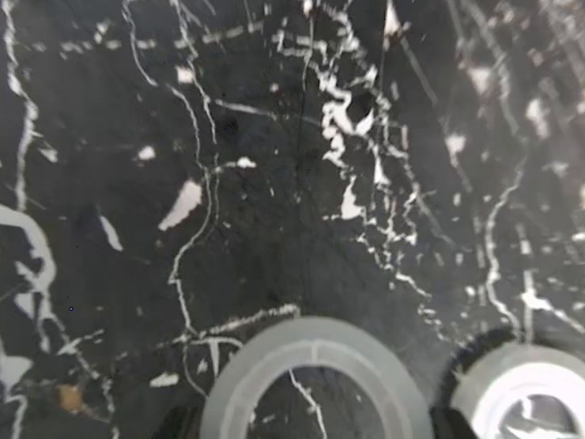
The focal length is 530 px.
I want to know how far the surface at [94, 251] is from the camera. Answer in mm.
151 millimetres
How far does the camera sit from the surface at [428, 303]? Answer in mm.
151 millimetres
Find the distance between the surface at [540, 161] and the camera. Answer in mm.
154 millimetres
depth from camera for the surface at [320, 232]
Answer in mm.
152 millimetres
